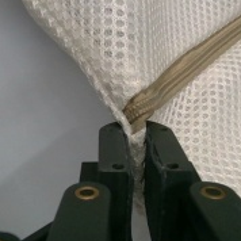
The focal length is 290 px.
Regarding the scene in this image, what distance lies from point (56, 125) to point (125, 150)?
2.48 inches

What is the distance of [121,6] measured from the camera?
10.1cm

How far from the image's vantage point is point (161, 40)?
0.408 ft

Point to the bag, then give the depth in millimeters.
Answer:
[224, 69], 154 millimeters

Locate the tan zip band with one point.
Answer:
(195, 63)

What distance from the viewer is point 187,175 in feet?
0.252

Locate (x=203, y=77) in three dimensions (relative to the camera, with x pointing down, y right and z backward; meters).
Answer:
(-0.021, 0.040, -0.146)

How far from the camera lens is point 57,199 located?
0.121 metres

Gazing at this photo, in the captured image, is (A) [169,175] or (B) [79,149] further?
(B) [79,149]

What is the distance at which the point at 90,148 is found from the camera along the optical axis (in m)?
0.137

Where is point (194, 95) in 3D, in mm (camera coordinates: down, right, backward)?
(-11, 34, -139)

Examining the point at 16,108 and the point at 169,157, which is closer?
the point at 169,157

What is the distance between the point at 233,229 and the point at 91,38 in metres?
0.075

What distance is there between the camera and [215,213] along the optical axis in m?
0.063

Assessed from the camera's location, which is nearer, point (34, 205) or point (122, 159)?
point (122, 159)

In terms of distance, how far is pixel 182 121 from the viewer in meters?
0.130

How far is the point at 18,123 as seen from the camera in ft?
0.452

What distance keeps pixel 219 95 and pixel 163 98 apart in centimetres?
3.6

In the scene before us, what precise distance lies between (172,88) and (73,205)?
8.0 centimetres
